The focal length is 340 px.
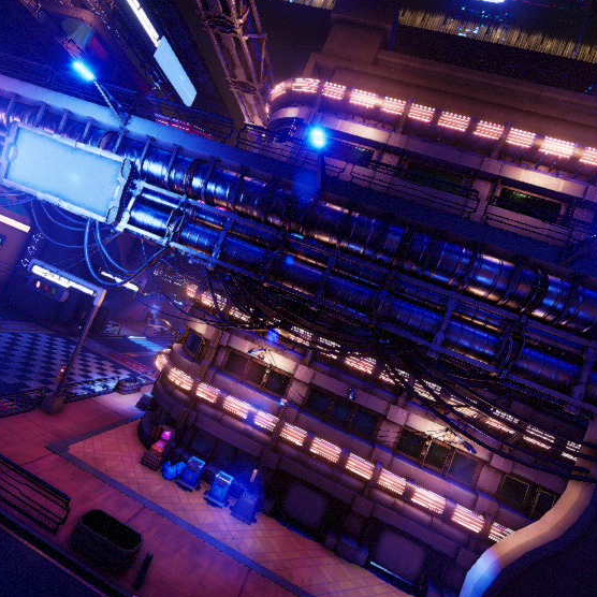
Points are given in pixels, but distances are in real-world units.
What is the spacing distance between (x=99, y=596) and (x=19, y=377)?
16.4 m

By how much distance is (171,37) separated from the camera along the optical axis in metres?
54.5

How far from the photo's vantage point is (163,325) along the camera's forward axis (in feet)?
202

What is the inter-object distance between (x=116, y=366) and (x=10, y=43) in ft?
84.8

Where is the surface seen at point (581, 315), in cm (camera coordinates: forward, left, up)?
(1289, -1013, -58)

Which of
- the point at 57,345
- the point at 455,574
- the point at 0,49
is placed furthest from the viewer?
the point at 57,345

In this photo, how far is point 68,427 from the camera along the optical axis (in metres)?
17.6

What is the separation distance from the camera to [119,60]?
4946cm

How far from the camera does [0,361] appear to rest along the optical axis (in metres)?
22.0

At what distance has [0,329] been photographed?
27486 mm

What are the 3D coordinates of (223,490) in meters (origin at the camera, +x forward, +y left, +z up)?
(16.90, 3.72, -9.41)

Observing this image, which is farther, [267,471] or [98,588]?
[267,471]

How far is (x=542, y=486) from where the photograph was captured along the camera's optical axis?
1670 centimetres

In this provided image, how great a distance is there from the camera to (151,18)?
49508 mm

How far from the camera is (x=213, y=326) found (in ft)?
61.8

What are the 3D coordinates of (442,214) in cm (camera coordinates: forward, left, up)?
(1349, -553, 326)

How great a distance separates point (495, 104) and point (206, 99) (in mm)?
57829

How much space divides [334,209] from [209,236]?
583 centimetres

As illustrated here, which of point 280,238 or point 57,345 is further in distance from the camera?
point 57,345

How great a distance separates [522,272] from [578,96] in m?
14.7

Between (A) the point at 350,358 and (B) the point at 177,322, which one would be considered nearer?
(A) the point at 350,358

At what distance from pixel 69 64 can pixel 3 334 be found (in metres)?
24.9

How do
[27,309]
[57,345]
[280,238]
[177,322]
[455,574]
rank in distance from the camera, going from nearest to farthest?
[280,238] < [455,574] < [57,345] < [27,309] < [177,322]
